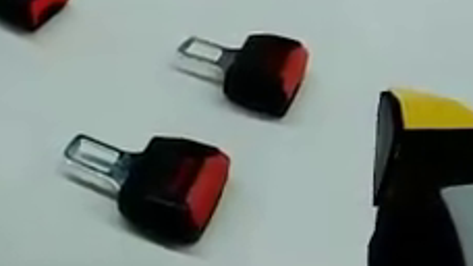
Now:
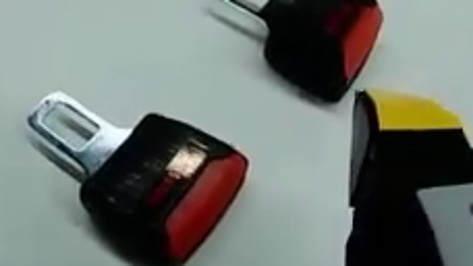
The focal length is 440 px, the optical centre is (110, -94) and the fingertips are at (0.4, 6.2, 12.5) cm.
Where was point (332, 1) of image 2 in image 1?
[268, 47]
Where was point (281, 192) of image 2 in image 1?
[254, 180]
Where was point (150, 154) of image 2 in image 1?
[163, 159]
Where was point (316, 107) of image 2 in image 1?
[269, 122]
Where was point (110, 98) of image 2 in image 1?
[117, 135]
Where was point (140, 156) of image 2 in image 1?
[156, 161]
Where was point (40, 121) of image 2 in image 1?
[72, 154]
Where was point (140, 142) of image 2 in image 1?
[152, 157]
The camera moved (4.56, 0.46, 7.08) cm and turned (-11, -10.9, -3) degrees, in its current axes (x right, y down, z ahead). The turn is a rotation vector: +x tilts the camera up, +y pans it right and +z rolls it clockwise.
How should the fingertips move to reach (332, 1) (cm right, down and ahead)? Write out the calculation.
Same point in image 1: (268, 47)
Lens distortion: too large to triangulate
Depth ≈ 18.9 cm
Right of the camera ≈ 10.7 cm
Down from the camera ≈ 4.6 cm
From the fingertips = (right, down, depth) - fingertips = (10.7, 4.6, 18.9) - (0.4, 6.2, 12.5) = (10.3, -1.6, 6.4) cm
Between the fingers? no
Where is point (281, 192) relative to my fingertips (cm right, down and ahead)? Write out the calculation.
Same point in image 1: (254, 180)
Lens distortion: too large to triangulate
Depth ≈ 14.1 cm
Right of the camera ≈ 6.9 cm
Down from the camera ≈ 11.6 cm
From the fingertips = (right, down, depth) - fingertips = (6.9, 11.6, 14.1) - (0.4, 6.2, 12.5) = (6.5, 5.4, 1.6) cm
Between the fingers? no
